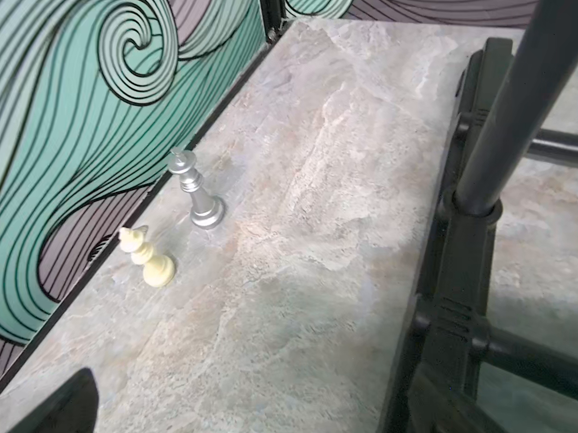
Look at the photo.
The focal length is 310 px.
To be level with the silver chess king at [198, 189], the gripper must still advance 6.9 inches.
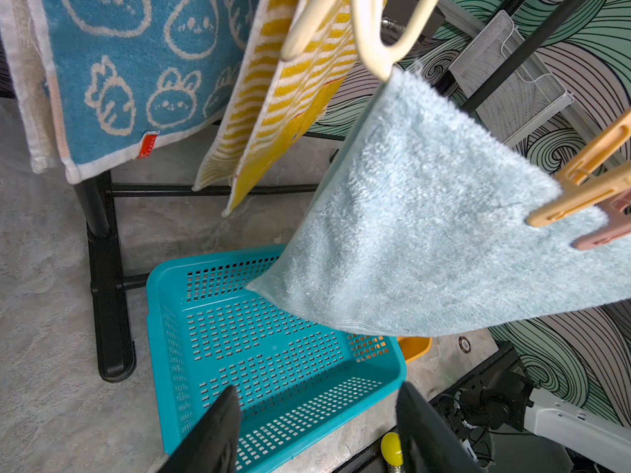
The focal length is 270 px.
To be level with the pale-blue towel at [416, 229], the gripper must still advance 3.6 inches.
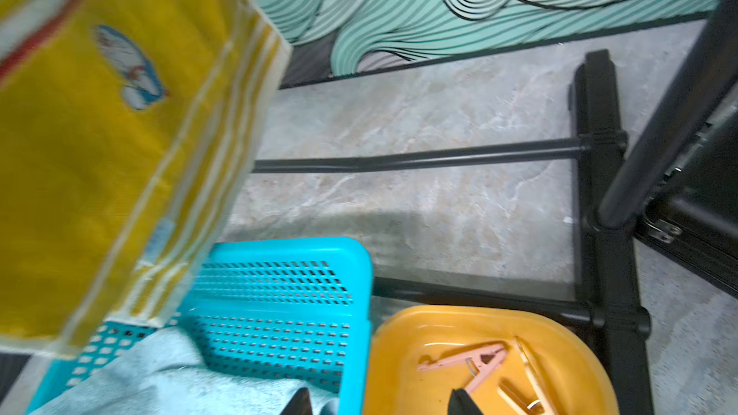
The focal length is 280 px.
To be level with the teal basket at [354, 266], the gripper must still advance 5.3 inches.
